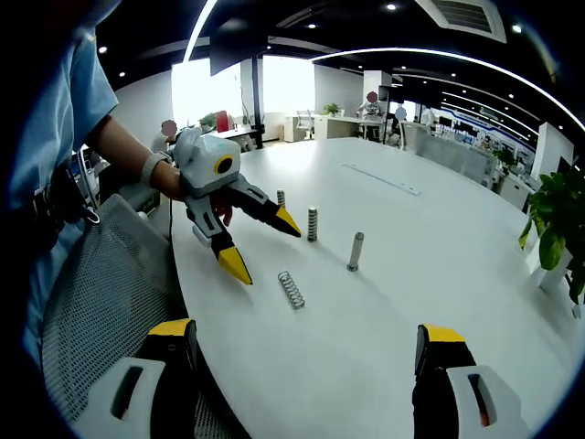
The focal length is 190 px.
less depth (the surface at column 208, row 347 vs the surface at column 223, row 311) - The surface at column 208, row 347
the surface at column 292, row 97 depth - 390.3 cm
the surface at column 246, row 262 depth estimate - 28.0 cm
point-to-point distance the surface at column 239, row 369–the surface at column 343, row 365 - 10.4 cm
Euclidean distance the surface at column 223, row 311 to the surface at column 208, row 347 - 5.1 cm
